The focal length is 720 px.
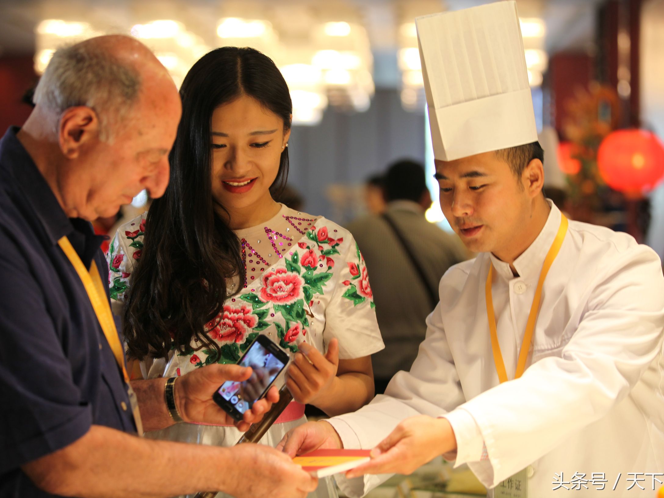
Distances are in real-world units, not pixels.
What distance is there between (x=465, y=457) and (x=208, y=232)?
727 mm

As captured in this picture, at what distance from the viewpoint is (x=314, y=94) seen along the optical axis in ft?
26.7

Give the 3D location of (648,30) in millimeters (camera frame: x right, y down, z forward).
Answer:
(2811, -1943, 6330)

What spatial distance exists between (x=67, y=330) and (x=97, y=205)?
0.21m

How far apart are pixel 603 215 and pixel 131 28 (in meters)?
5.29

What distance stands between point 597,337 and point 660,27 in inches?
212

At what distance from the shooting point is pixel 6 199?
1050 mm

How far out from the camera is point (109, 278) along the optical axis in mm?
1600

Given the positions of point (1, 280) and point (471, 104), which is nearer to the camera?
point (1, 280)

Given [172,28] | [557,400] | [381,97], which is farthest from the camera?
[381,97]

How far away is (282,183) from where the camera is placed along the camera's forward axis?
6.10 ft

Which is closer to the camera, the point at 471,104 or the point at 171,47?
the point at 471,104

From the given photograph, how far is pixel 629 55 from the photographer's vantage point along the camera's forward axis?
668 centimetres

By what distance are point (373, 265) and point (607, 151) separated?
2914 millimetres

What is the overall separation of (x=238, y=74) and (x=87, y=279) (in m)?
0.61

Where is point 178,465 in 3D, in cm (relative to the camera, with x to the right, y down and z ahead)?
(-24, 34, 112)

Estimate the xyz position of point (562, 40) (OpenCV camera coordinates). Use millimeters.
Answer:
(2966, -2691, 9188)

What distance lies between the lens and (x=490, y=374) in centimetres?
165

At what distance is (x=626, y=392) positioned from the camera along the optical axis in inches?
54.9

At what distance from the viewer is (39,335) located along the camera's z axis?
3.30 feet

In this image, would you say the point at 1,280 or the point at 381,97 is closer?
the point at 1,280

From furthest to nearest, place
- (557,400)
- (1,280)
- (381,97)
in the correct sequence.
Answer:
(381,97) → (557,400) → (1,280)

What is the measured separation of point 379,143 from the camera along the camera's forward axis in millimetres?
13132
